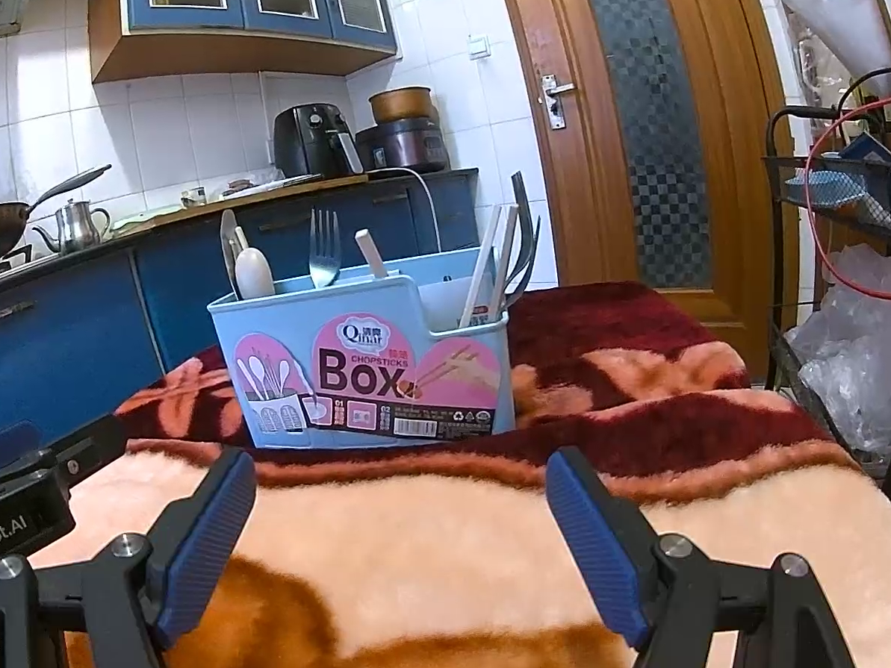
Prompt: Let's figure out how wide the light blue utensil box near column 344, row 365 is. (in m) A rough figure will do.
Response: 0.12 m

